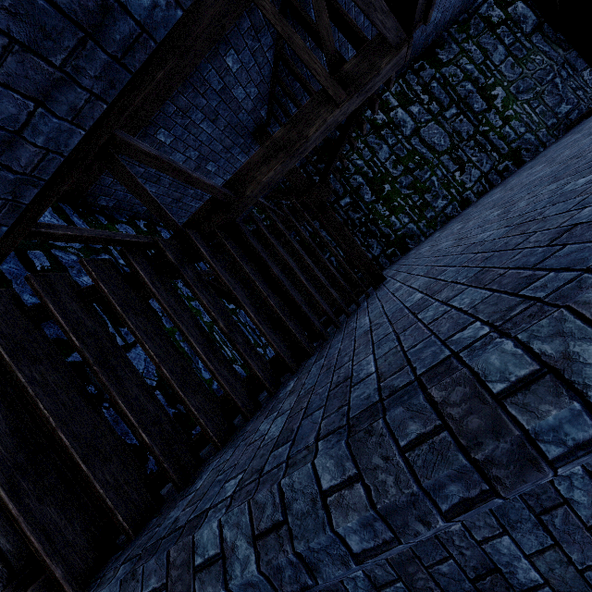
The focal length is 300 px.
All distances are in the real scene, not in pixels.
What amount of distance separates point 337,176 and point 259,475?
5042 millimetres

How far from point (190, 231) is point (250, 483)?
2.89 metres

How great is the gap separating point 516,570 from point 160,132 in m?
6.03

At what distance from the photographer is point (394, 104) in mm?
8180

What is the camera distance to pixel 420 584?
1.92 m

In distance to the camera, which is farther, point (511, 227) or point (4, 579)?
point (511, 227)

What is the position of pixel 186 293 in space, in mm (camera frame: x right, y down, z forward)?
(-2051, -43, 5539)

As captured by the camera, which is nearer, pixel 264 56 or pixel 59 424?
pixel 59 424

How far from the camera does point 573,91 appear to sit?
24.0 feet

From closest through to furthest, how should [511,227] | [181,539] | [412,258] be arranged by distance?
[181,539], [511,227], [412,258]

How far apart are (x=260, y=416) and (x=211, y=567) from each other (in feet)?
4.61

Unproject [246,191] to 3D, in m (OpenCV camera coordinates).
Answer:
(-0.61, -1.29, 3.64)

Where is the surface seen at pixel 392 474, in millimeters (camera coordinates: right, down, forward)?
(350, 649, 1073)

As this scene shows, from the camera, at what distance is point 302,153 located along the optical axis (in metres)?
3.65

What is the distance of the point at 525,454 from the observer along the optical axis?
0.94 m

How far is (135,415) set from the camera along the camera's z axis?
2.41 metres

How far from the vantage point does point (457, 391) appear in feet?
3.55

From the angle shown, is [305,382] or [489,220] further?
[489,220]

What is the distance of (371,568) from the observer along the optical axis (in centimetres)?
198

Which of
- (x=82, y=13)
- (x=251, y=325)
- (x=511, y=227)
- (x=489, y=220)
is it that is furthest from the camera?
(x=251, y=325)

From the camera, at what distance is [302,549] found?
1.13 m

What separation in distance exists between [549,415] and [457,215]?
8278mm

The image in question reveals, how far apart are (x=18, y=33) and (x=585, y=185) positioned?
10.8 feet
